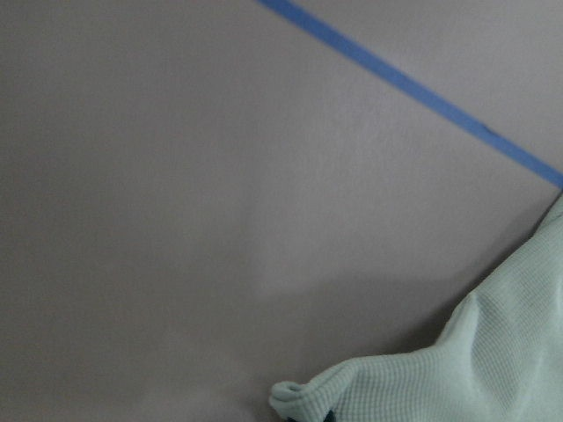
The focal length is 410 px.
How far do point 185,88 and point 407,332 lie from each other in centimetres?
15.6

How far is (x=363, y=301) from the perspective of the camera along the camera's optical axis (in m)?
0.197

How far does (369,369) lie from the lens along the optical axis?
189mm

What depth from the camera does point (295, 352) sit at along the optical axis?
0.181m

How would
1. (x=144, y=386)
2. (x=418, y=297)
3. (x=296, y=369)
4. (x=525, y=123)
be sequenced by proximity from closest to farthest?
(x=144, y=386) → (x=296, y=369) → (x=418, y=297) → (x=525, y=123)

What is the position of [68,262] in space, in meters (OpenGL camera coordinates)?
(-0.081, -0.019, -0.154)

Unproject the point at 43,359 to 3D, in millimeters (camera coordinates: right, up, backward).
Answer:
(-87, -53, -148)

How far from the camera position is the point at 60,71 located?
0.524 feet

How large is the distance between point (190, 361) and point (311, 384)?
5.4 centimetres

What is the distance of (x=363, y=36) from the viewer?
8.38 inches

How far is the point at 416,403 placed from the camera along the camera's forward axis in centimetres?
19.2

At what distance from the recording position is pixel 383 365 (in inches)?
7.54

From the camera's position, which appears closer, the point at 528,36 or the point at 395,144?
the point at 395,144

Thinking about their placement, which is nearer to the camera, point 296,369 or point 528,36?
point 296,369

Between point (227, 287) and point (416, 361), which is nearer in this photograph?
point (227, 287)

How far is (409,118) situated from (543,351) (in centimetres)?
14.9

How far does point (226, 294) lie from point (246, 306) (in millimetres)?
10

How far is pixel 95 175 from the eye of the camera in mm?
161

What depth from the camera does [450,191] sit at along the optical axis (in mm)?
224

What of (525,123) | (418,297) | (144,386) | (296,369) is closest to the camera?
(144,386)

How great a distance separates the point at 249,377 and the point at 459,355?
4.23 inches

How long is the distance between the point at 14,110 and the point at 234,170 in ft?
0.283

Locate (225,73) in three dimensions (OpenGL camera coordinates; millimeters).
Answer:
(-25, 63, -184)
